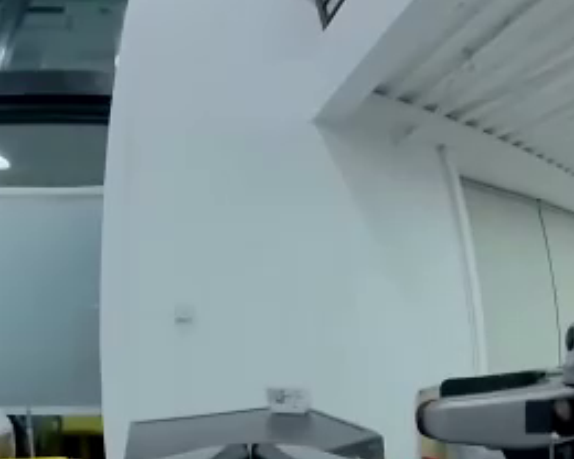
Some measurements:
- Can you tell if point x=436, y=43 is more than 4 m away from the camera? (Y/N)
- N.
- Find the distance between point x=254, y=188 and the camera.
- ~176.5 cm.
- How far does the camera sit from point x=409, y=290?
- ~200.5 cm.
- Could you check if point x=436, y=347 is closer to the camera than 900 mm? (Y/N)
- N.
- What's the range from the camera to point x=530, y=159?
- ~307.1 cm.
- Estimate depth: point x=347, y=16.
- ~174.1 cm.
